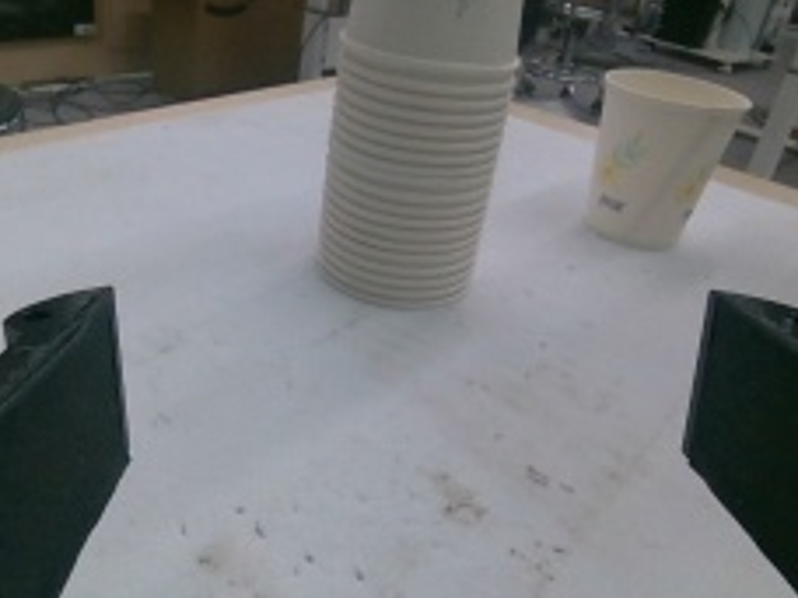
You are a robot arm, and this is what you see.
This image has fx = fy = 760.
Looking at the picture, what's the actual width of the single cup near [663, 155]? 0.061 metres
Estimate the camera's range to the single cup near [663, 155]. 0.381 metres
Need the single cup near [663, 155]'s length. 0.100 metres
